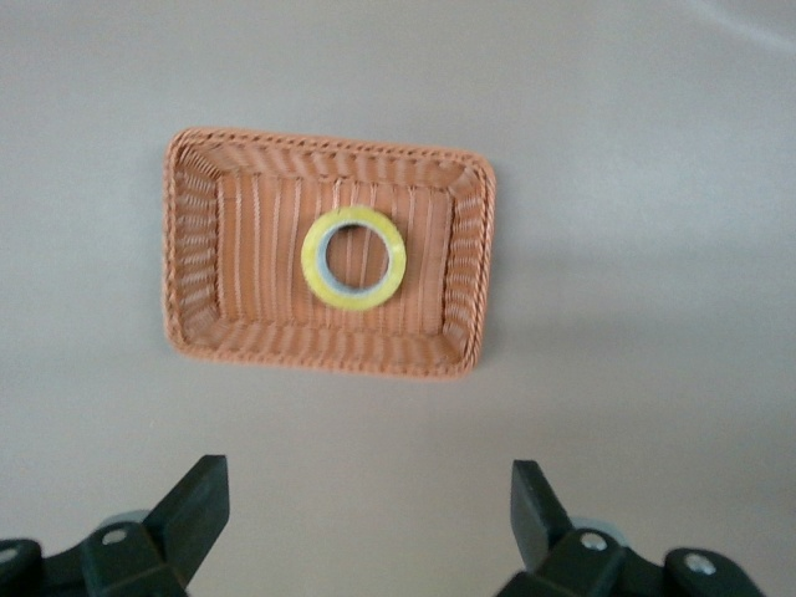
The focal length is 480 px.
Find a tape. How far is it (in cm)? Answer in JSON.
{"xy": [338, 295], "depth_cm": 54.2}
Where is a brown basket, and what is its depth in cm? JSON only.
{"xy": [246, 192], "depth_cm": 55.4}
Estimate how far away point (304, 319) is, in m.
0.58
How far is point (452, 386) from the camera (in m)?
0.60
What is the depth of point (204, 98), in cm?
54.3
